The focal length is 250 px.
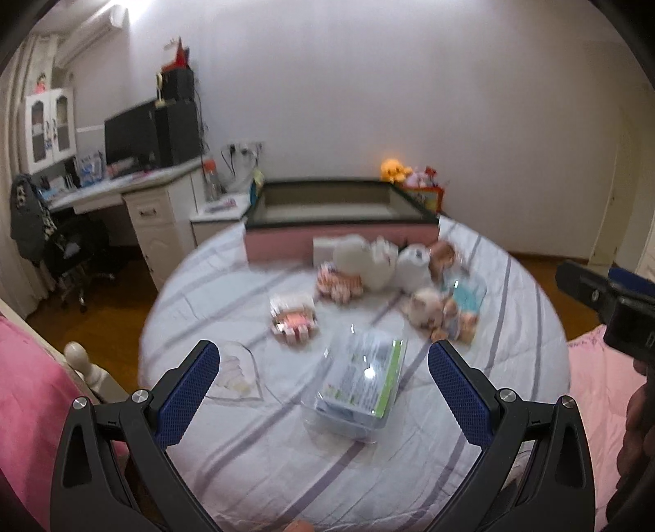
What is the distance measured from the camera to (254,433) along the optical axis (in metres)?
0.148

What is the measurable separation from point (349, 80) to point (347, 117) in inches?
9.37

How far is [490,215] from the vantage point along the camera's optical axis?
154.0cm

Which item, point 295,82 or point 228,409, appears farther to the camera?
point 295,82

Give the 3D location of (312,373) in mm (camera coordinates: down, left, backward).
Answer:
(86, 8, -196)

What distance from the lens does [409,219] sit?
1.093ft

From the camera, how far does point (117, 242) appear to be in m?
1.724

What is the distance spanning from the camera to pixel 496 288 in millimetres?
287

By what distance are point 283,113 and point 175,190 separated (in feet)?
2.440

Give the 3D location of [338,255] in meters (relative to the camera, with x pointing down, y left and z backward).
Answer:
(-0.015, -0.018, -0.267)

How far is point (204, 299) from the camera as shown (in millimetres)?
270

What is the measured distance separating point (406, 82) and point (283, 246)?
4.699ft

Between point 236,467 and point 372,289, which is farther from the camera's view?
point 372,289

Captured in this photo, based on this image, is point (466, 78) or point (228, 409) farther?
point (466, 78)

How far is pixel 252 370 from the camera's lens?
19.5 centimetres

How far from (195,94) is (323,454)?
5.616ft

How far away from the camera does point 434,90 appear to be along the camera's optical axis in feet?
3.696
